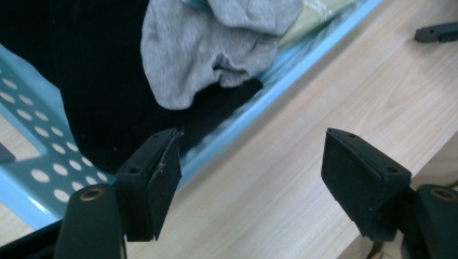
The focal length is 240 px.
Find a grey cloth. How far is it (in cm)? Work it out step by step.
Pixel: (216, 53)
Edges: (142, 55), (274, 55)
Size in pixels = 274 − 142 = 132 px
True size ≈ 10.8 cm
Depth = focal length × true size ÷ size in pixels = 240 × 10.8 ÷ 132 = 19.6 cm
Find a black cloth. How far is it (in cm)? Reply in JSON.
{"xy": [81, 81], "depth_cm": 17.4}
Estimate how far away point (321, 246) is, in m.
0.220
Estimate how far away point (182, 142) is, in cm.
17.1
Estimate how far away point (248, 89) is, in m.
0.166
